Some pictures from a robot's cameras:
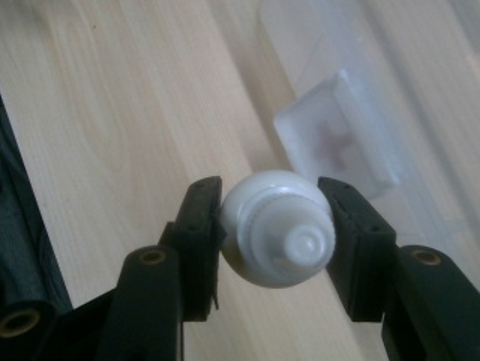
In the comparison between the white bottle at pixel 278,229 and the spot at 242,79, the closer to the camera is the white bottle at pixel 278,229.
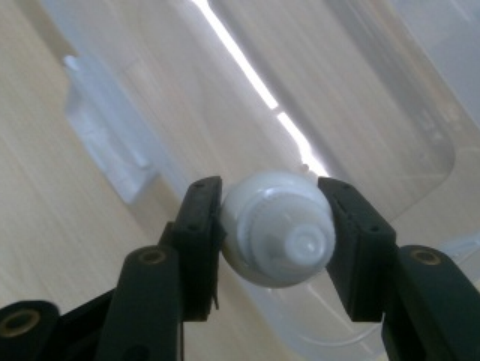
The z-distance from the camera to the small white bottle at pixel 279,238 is 76 millimetres.
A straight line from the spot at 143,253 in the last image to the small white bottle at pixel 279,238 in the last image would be 31 millimetres long.
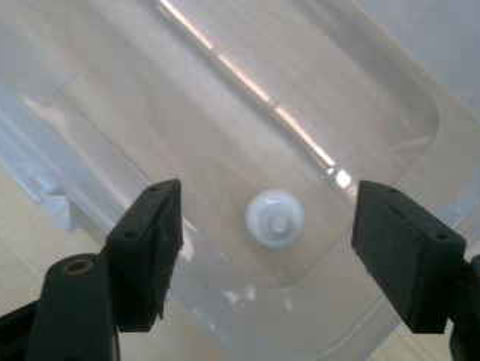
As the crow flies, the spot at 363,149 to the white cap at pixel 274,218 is 76 millimetres.
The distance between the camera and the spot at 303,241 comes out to 223 millimetres.
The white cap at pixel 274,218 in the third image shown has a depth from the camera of 223 millimetres.
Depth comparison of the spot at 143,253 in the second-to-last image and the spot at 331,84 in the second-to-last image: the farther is the spot at 331,84 in the second-to-last image.
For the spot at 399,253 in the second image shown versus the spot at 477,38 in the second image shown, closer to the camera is the spot at 399,253 in the second image shown.
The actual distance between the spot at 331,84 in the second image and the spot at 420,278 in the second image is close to 211 millimetres.
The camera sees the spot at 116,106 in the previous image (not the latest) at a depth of 146 millimetres.
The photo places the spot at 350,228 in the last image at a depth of 222 millimetres.
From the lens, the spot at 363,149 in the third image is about 222 millimetres away.
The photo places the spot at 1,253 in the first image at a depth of 315 millimetres.
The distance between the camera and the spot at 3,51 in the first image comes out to 252 millimetres.
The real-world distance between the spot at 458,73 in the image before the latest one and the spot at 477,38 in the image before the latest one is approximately 31 millimetres.
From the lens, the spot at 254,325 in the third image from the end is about 235 millimetres away.
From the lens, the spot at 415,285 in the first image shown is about 61 millimetres away.
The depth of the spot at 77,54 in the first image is 255 millimetres.
